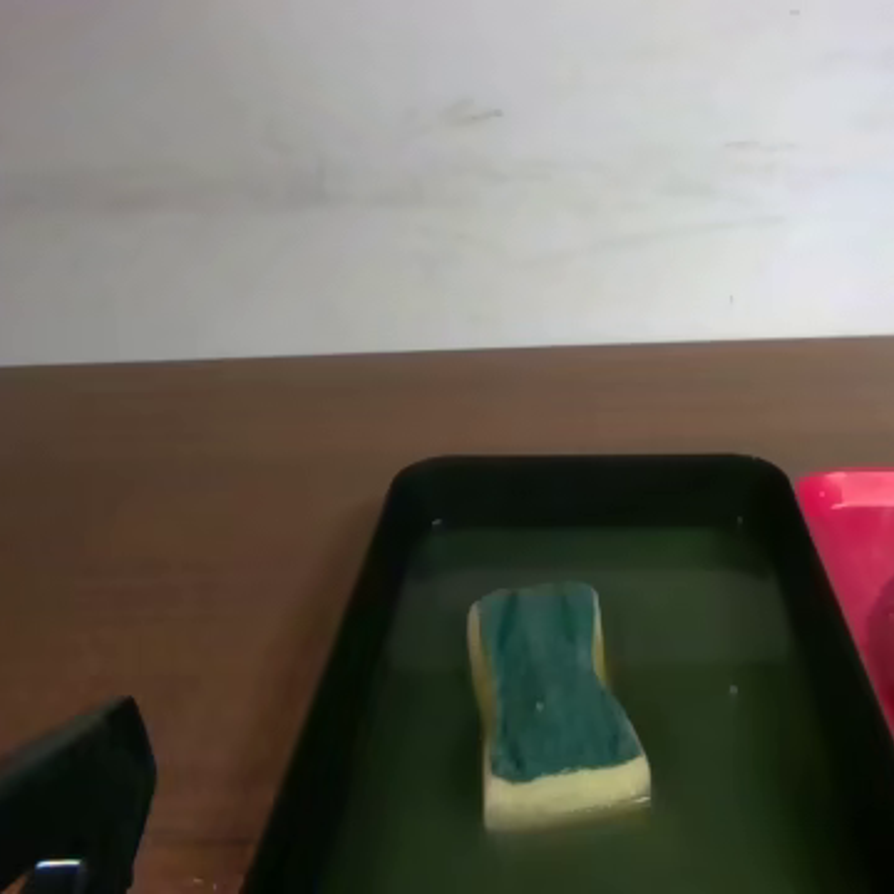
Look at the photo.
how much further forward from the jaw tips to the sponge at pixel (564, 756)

117 mm

